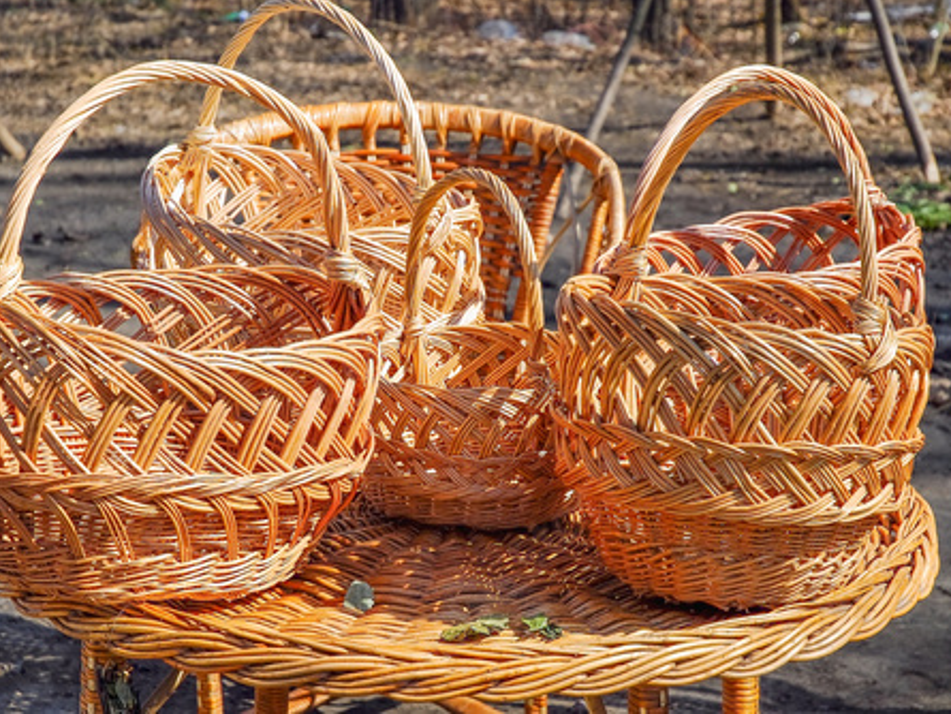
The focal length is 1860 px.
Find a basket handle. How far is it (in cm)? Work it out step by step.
Position in the image: (105, 95)
Opposite edges: (11, 197), (328, 154)
Apparent size = √((328 − 11)² + (197 − 154)²) = 320 px
Physical size ≈ 28.1 cm
Depth = focal length × physical size ÷ apparent size = 1860 × 28.1 ÷ 320 = 163.3 cm
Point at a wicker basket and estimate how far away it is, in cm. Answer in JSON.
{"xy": [150, 409], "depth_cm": 153.8}
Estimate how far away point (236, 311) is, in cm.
185.5
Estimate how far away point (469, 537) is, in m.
1.86
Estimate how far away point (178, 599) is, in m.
1.61
